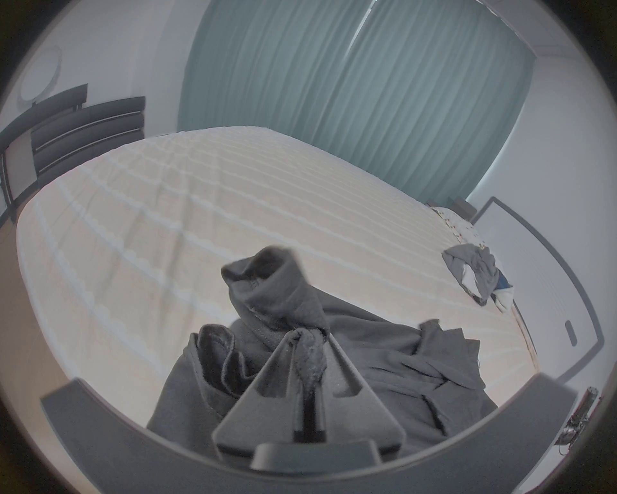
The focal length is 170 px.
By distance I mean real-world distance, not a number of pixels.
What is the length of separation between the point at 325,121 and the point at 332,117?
72 mm

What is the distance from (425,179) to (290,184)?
155.4cm

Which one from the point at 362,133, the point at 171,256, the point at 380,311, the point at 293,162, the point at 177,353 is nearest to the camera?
the point at 177,353

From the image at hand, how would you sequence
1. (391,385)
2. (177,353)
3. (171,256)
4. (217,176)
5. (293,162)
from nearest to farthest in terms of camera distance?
(177,353)
(391,385)
(171,256)
(217,176)
(293,162)

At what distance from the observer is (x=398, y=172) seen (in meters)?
1.364

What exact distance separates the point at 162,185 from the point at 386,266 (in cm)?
48.9

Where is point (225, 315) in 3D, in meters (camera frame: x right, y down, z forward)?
(-0.088, 0.074, 0.161)

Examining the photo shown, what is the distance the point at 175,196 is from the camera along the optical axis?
0.815 feet

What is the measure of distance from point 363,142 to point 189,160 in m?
1.406

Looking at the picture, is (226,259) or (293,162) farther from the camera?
(293,162)

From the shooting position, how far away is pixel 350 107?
1120 millimetres

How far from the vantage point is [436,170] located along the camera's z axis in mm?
1246

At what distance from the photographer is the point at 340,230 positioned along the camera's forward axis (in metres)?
0.366

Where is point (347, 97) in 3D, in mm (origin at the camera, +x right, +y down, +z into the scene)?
(333, -1238, 1072)

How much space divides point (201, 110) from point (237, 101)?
480 mm

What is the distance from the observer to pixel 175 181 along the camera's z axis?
0.277 m

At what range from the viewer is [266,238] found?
26.6cm

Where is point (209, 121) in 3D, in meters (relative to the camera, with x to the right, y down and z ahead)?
(-1.061, -1.356, 1.373)

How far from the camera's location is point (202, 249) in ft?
0.680

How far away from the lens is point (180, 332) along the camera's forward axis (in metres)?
0.129

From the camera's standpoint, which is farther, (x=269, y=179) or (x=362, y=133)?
(x=362, y=133)

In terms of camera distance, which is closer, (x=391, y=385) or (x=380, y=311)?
(x=391, y=385)
